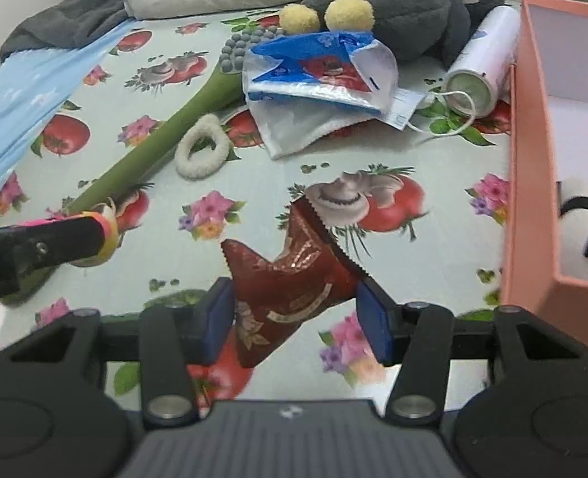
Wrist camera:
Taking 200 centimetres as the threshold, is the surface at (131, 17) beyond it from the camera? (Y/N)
N.

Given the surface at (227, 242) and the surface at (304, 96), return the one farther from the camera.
The surface at (304, 96).

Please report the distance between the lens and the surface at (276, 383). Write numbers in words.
Twenty-six centimetres.

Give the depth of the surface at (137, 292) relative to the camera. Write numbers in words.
Thirty-two centimetres.

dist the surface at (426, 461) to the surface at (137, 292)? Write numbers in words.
Thirty-one centimetres.

